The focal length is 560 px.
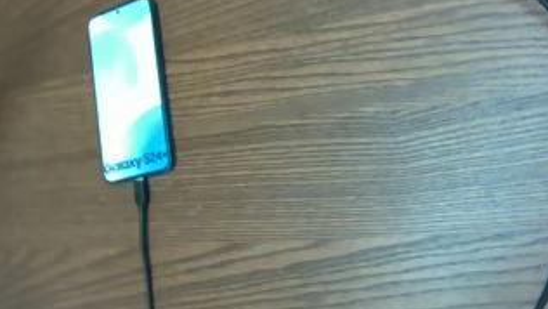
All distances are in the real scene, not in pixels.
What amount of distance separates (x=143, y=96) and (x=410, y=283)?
0.275 metres

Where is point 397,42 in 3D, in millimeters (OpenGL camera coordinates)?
(90, 81, -414)

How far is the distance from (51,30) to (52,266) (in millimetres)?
234

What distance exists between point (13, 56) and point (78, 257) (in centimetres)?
22.6

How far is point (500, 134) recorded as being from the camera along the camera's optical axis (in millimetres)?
378

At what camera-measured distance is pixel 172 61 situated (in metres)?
0.498

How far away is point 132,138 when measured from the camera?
1.637ft

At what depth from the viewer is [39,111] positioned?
56.4 cm

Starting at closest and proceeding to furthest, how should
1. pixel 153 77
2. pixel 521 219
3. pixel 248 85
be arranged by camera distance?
pixel 521 219 → pixel 248 85 → pixel 153 77

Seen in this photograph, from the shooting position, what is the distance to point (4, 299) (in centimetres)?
56.2

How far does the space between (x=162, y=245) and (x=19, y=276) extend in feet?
0.583

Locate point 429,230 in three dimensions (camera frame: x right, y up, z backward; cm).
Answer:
(10.9, -5.3, -39.2)

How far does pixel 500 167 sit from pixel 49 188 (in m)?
0.409

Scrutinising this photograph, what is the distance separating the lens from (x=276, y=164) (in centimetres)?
44.6

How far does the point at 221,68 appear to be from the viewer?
0.476 metres

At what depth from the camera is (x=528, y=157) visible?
0.370 meters

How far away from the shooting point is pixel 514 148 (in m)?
0.374

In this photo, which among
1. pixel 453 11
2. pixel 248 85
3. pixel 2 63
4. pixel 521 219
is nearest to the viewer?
pixel 521 219

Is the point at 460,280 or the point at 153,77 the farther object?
the point at 153,77

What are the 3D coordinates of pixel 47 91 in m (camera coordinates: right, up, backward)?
(-0.224, 0.062, -0.560)

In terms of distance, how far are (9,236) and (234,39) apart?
1.020 feet

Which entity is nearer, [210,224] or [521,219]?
[521,219]

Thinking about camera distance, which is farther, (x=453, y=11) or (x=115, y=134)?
(x=115, y=134)
